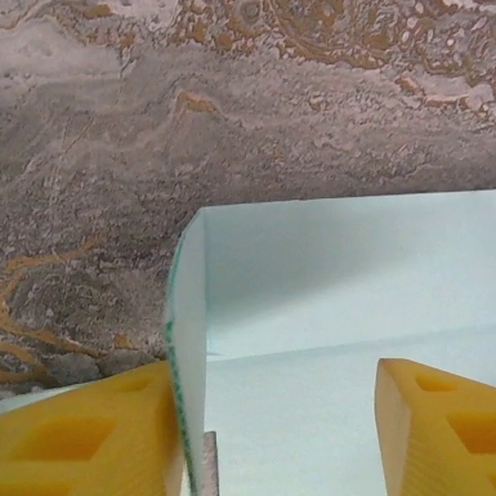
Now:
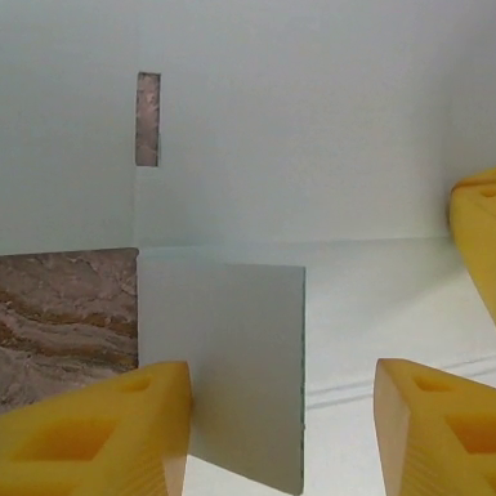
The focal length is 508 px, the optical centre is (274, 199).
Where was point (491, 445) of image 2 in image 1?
on the gripper
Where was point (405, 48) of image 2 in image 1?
hidden
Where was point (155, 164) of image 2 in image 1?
out of view
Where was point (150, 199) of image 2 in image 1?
out of view
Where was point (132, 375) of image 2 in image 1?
on the gripper
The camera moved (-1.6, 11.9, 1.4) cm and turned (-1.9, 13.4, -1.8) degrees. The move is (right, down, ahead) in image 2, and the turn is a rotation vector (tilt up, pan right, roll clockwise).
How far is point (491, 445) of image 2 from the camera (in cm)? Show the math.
Match in image 1: it moves with the camera, so can't triangulate
Estimated depth ≈ 7.1 cm
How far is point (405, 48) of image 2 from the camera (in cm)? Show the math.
Match in image 1: hidden, so can't triangulate
Estimated depth ≈ 14.1 cm
